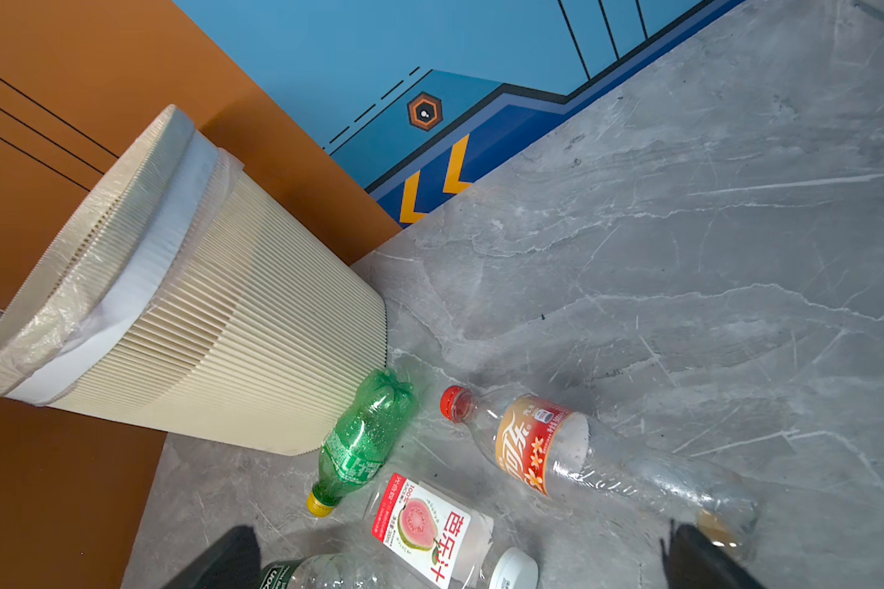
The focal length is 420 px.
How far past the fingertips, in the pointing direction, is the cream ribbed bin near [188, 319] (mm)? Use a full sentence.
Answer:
In the gripper's forward direction, the gap from the tips to the cream ribbed bin near [188, 319] measures 235 millimetres.
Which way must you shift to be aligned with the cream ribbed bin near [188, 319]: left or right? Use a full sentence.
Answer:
Aligning the TCP with the cream ribbed bin near [188, 319] requires a shift to the left.
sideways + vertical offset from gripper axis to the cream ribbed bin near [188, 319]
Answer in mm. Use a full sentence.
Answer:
To line the gripper up with the cream ribbed bin near [188, 319] in its own frame, it should move 215 millimetres left and 69 millimetres down.
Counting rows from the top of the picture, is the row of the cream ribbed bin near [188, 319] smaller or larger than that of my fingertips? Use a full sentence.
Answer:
The row number is smaller for the cream ribbed bin near [188, 319].
